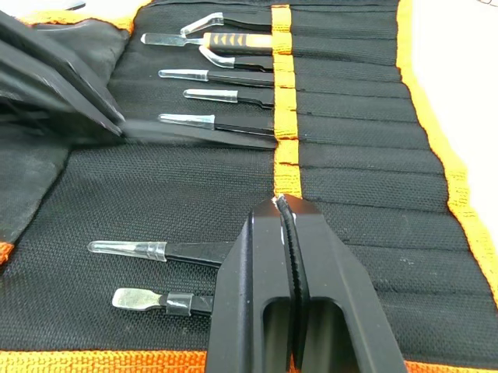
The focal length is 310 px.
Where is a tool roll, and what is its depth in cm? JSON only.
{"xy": [353, 155], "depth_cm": 12.9}
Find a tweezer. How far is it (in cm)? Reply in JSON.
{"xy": [261, 97], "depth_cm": 15.0}
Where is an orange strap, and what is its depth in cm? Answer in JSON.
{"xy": [481, 246], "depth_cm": 10.6}
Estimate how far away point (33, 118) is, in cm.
12.1
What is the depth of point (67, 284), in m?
0.097
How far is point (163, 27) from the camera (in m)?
0.184
